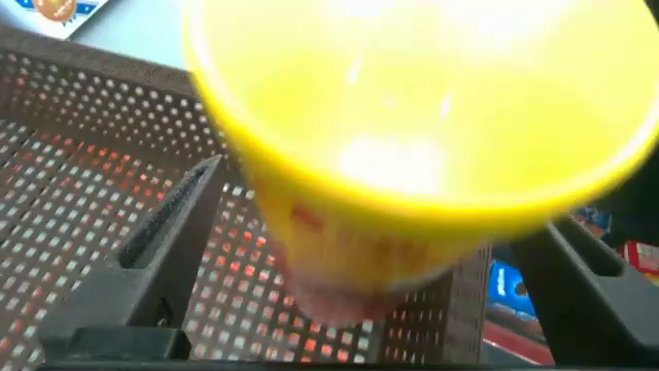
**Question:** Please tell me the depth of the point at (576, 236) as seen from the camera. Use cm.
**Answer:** 9.0 centimetres

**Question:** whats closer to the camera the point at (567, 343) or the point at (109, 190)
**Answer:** the point at (567, 343)

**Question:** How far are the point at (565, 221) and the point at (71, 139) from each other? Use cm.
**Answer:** 33.6 centimetres

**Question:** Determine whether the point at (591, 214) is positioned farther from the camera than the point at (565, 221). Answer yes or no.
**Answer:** yes

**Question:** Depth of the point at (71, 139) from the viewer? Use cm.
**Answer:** 27.4 centimetres

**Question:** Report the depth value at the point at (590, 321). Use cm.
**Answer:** 7.6 centimetres

